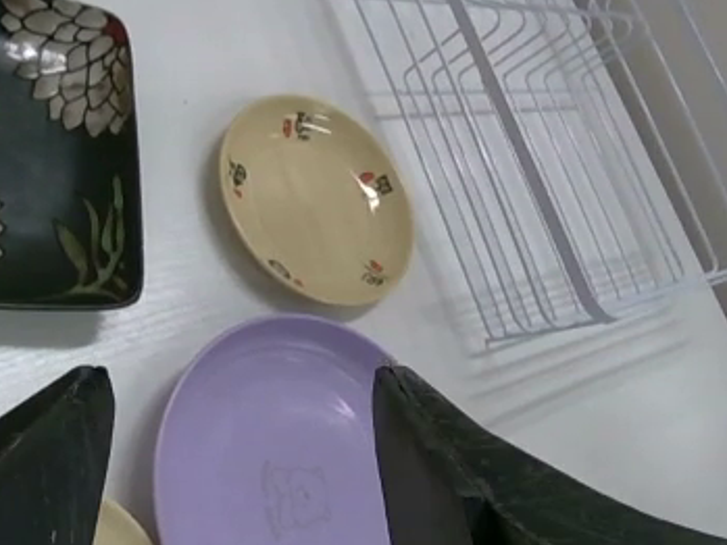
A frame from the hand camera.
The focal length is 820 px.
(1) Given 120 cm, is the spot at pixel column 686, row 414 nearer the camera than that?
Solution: Yes
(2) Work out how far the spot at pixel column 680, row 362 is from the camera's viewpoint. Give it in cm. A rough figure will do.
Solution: 74 cm
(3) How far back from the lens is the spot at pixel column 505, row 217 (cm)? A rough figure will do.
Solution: 65 cm
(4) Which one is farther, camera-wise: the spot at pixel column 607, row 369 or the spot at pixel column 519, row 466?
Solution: The spot at pixel column 607, row 369
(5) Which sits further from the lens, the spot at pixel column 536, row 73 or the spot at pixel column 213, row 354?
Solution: The spot at pixel column 536, row 73
